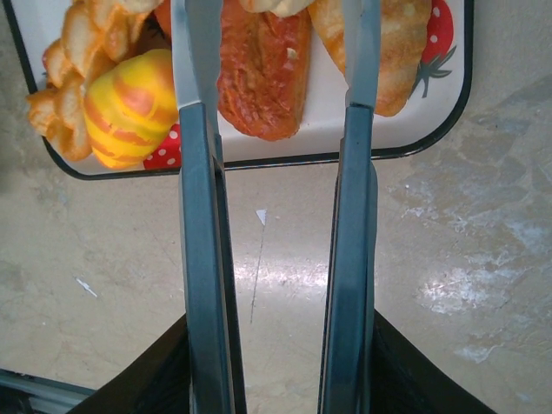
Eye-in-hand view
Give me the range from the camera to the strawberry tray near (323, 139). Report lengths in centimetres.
about 24.8 centimetres
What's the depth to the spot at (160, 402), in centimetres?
about 6.2 centimetres
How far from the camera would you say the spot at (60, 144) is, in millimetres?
about 298 millimetres
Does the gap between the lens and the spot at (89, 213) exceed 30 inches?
nope
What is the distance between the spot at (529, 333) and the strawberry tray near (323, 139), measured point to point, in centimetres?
about 20.2 centimetres
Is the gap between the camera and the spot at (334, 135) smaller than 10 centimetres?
nope
